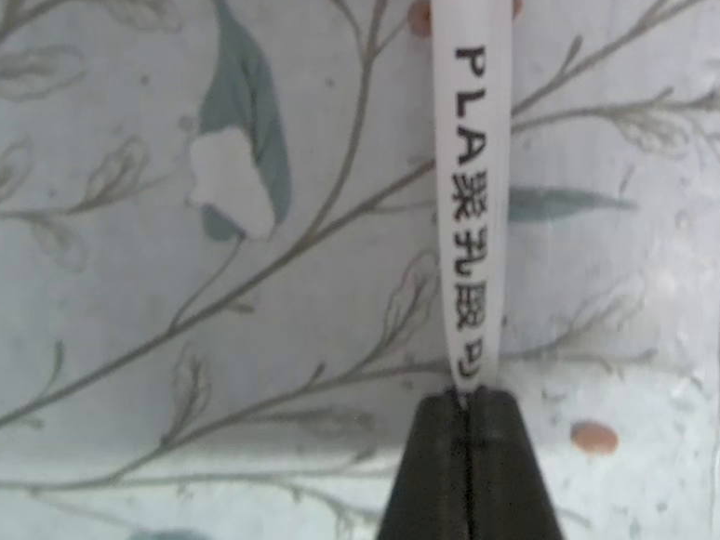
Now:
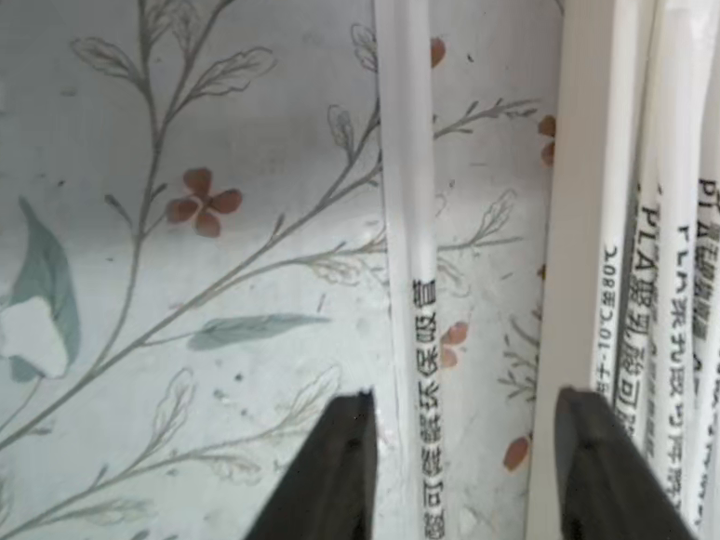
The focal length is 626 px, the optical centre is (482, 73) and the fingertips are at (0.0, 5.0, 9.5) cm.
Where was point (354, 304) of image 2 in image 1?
[676, 186]
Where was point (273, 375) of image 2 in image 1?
[549, 276]
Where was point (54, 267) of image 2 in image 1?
[255, 86]
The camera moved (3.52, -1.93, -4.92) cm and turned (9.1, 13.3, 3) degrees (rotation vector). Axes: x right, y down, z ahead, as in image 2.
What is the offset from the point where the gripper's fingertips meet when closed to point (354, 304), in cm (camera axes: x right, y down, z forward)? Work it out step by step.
In image 1: (676, 186)
Lens distortion: small
Without the rotation = (676, 186) rotated by (-9.1, -13.3, -3) degrees = (537, 279)
Parallax in x = 537 − 354 = 183 px
Pixels from centre = 537 − 482 = 55 px
Depth = (focal length × move right − pixels from centre × move ahead) / parallax = (626 × 3.52 − 55 × (-4.92)) / 183 = (2203.52 − (-270.6)) / 183 = 2474.12 / 183 = 13.5 cm
Right of the camera ≈ -2.7 cm
Down from the camera ≈ 4.7 cm
Offset = (right, down, depth) − fingertips = (-2.7, 4.7, 13.5) − (0.0, 5.0, 9.5) = (-2.7, -0.3, 4.0) cm
Between the fingers? no
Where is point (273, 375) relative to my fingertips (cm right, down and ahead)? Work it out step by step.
In image 1: (549, 276)
Lens distortion: small
Without the rotation = (549, 276) rotated by (-9.1, -13.3, -3) degrees = (416, 393)
Parallax in x = 416 − 273 = 143 px
Pixels from centre = 416 − 482 = -66 px
Depth = (focal length × move right − pixels from centre × move ahead) / parallax = (626 × 3.52 − (-66) × (-4.92)) / 143 = (2203.52 − 324.72) / 143 = 1878.8 / 143 = 13.1 cm
Right of the camera ≈ -4.3 cm
Down from the camera ≈ 5.9 cm
Offset = (right, down, depth) − fingertips = (-4.3, 5.9, 13.1) − (0.0, 5.0, 9.5) = (-4.3, 0.9, 3.6) cm
Between the fingers? no
